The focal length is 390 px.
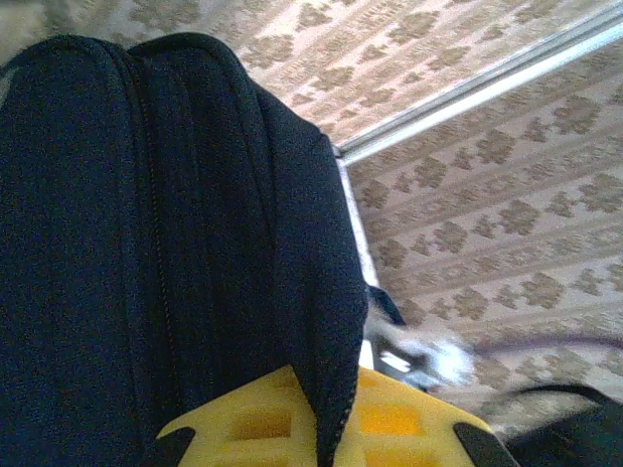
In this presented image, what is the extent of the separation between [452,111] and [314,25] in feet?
1.383

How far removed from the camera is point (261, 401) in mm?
72

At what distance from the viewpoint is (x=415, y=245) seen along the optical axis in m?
0.852

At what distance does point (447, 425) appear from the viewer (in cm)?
6.2

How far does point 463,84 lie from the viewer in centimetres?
73.5

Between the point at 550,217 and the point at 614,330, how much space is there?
21.5 cm

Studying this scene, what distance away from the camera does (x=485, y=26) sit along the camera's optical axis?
21.94 inches

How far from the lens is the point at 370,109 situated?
0.747m

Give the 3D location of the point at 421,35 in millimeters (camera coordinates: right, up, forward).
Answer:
(152, 274, 539)

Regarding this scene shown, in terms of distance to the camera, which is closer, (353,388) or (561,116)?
(353,388)

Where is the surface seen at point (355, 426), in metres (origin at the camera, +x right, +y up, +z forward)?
(0.007, -0.032, 0.064)

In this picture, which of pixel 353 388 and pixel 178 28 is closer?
pixel 353 388

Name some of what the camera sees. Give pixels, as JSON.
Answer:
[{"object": "student bag", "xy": [141, 248]}]

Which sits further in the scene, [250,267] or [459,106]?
[459,106]

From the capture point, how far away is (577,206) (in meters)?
0.668

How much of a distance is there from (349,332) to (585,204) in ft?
2.468

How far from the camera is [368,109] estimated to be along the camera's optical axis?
2.440 ft

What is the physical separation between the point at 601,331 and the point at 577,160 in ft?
0.977
